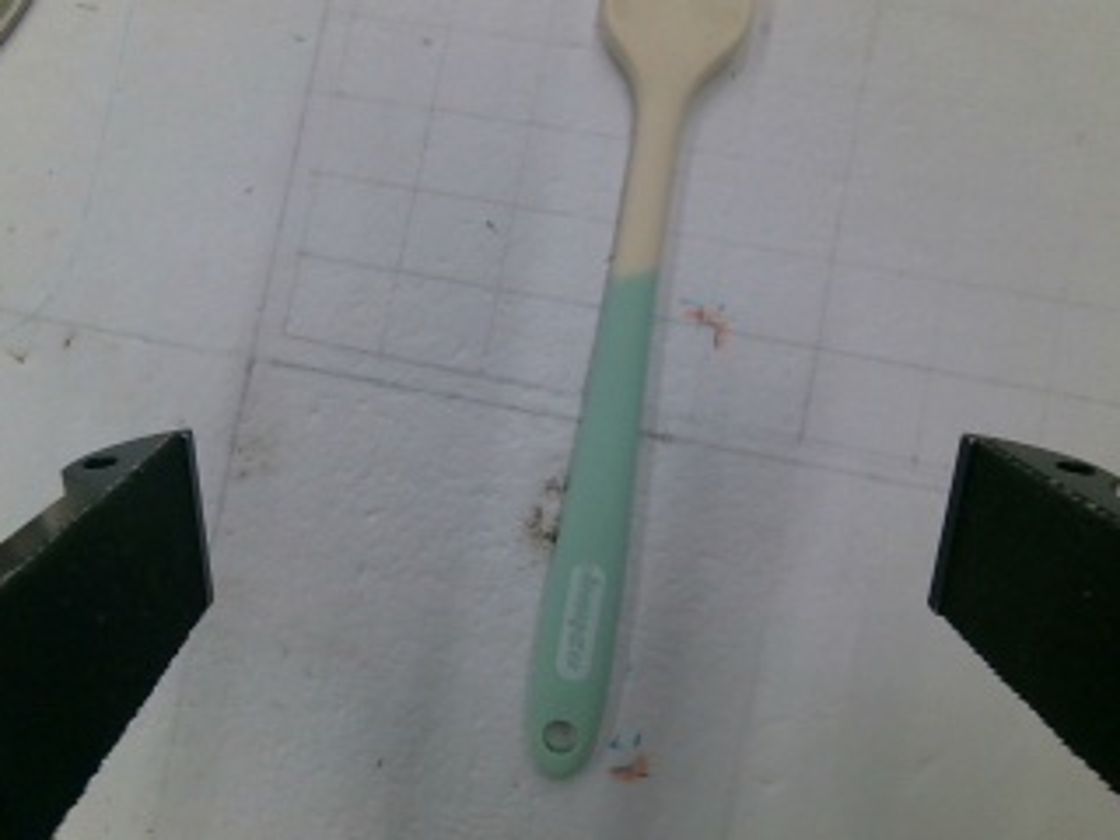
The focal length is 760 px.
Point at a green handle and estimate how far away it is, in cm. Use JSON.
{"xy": [589, 565], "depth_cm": 16.6}
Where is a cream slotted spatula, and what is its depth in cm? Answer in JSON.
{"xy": [670, 36], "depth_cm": 17.2}
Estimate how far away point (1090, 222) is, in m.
0.160
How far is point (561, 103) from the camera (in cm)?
17.4
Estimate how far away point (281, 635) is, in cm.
17.4
